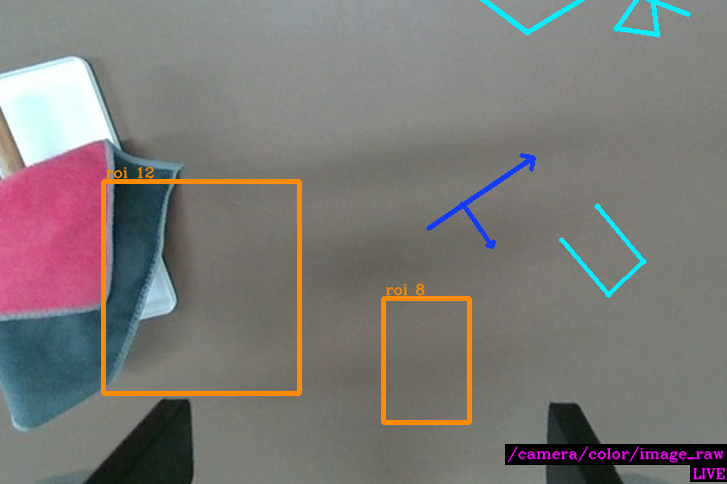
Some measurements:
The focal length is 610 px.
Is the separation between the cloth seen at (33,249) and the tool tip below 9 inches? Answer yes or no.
no
